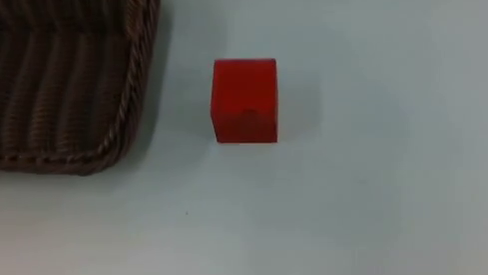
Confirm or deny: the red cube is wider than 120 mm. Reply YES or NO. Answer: NO
